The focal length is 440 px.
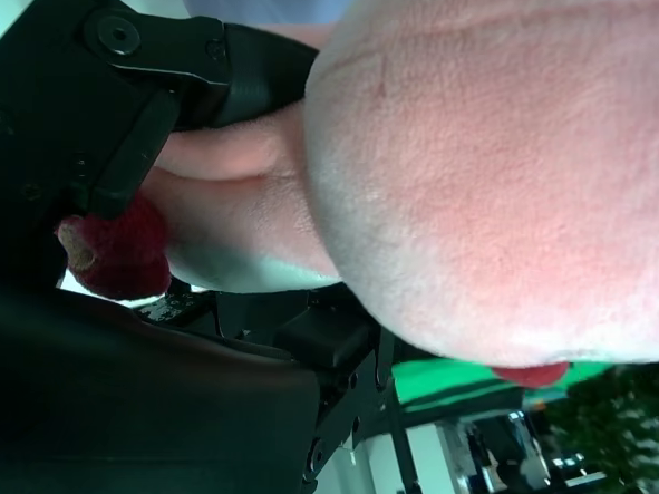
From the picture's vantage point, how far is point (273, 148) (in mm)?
80

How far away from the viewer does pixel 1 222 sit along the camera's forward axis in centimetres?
5.8

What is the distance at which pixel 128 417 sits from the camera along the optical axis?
5.9 cm

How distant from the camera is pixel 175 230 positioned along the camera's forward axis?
0.087 m

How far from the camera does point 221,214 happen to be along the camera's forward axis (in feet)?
0.274

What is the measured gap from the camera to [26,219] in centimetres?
5.8

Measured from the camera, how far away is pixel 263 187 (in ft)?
0.268

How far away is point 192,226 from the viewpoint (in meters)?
0.086
